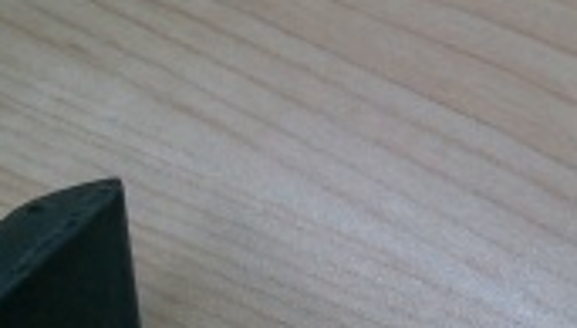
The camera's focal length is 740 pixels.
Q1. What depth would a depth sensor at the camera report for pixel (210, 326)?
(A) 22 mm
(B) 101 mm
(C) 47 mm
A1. B

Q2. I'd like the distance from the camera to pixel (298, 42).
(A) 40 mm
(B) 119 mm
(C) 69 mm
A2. B

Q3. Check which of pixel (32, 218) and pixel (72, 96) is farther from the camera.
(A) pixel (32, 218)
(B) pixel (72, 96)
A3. B

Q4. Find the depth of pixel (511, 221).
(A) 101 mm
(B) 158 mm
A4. A

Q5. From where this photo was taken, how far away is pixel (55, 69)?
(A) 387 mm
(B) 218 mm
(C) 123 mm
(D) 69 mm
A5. C

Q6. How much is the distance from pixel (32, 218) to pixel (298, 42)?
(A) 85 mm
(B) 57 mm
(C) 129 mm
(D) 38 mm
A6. B

